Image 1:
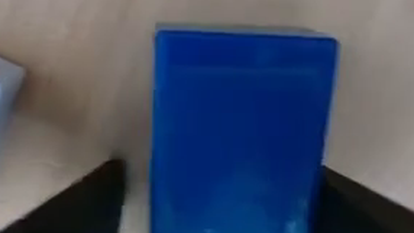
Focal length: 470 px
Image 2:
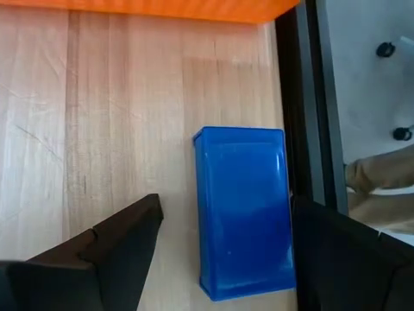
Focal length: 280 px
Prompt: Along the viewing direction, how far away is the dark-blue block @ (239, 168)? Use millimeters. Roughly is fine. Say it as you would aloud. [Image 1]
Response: Eighty-two millimetres.

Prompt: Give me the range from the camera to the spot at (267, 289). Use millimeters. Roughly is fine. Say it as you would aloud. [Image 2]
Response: Ninety-eight millimetres.

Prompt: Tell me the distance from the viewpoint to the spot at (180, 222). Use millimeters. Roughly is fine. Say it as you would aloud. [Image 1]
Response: Eighty-three millimetres.

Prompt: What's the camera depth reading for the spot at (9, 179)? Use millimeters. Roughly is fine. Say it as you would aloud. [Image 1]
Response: Ninety-eight millimetres.

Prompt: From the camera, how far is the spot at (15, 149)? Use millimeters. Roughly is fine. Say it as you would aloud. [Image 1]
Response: Ninety-six millimetres.

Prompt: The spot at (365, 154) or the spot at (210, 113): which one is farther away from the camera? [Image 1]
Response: The spot at (365, 154).

